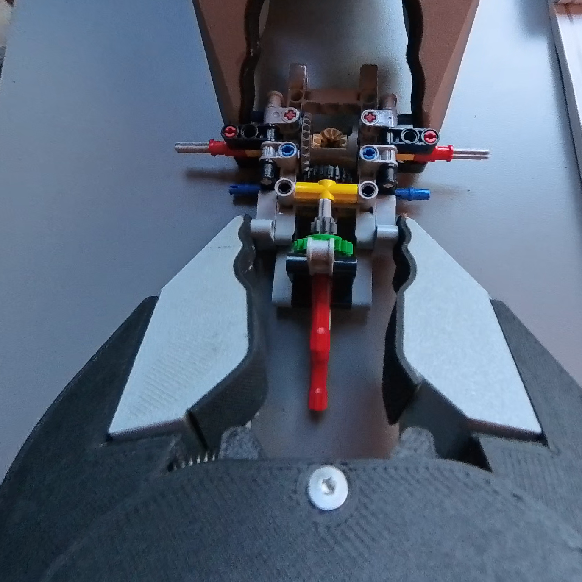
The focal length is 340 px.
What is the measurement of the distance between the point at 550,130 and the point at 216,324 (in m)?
0.179

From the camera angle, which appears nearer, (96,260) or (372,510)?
(372,510)

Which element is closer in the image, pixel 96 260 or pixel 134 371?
pixel 134 371

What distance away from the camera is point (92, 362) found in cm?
8.0

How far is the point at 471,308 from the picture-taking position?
85mm

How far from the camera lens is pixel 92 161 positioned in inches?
6.58

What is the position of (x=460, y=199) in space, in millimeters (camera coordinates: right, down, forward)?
(80, -44, 147)

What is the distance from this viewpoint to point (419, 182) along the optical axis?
0.493 feet

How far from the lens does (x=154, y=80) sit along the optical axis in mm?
171

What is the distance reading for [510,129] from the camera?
149mm

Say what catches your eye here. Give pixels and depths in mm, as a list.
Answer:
- assembly (328,189): 127 mm
- red axle (319,343): 127 mm

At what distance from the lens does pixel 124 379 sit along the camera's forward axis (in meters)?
0.076

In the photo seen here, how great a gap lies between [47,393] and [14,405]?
1.3cm

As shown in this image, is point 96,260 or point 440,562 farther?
point 96,260

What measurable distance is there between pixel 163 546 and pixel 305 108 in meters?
0.150

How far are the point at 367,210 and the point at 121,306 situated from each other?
0.111 m

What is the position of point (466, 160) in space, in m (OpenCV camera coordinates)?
(0.085, -0.063, 0.149)

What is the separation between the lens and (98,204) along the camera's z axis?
0.538ft
